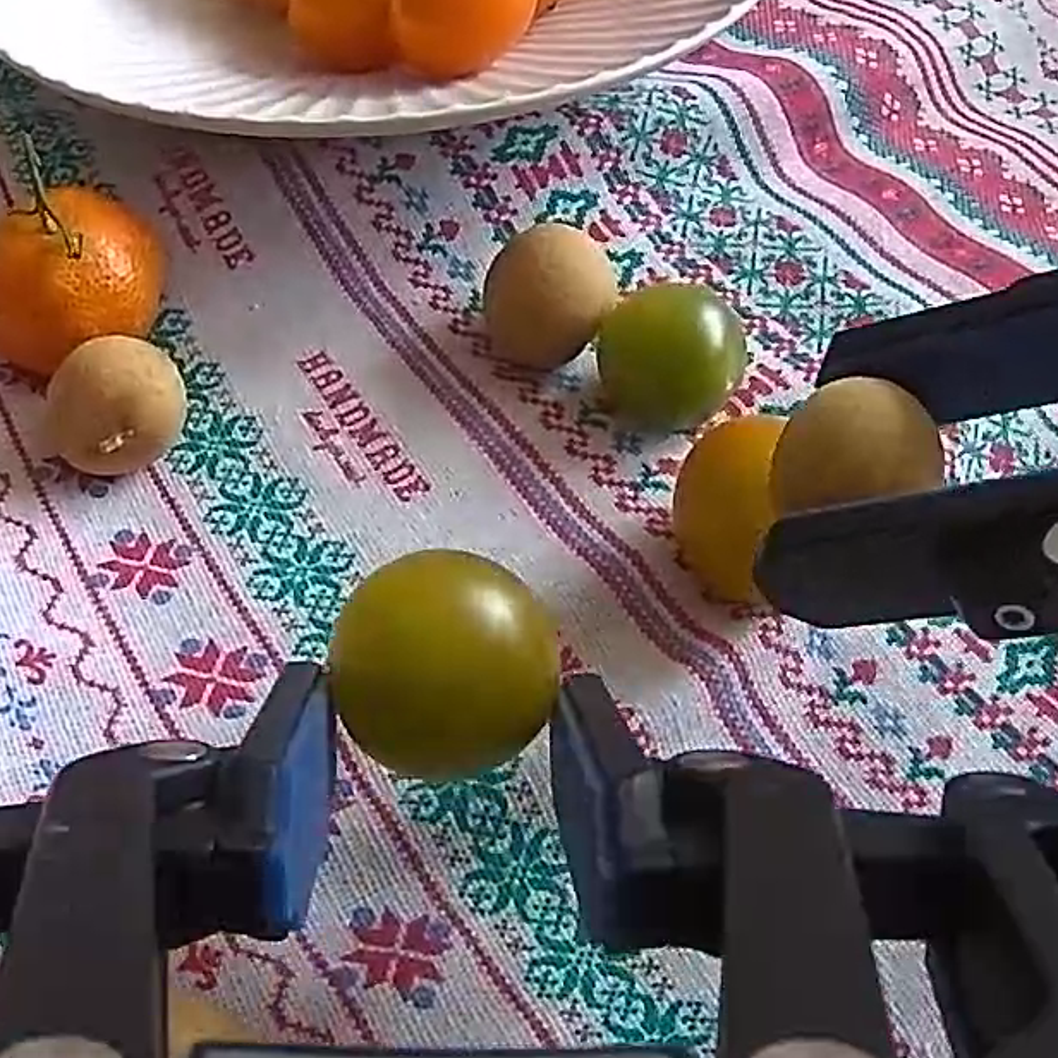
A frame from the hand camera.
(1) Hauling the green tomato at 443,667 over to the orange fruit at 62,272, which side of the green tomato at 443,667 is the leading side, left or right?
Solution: left
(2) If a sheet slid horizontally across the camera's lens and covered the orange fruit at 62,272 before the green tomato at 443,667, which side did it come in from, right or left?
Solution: left
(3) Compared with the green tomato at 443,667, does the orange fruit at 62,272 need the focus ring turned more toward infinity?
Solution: yes
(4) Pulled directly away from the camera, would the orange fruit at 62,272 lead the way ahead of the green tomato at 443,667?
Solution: yes
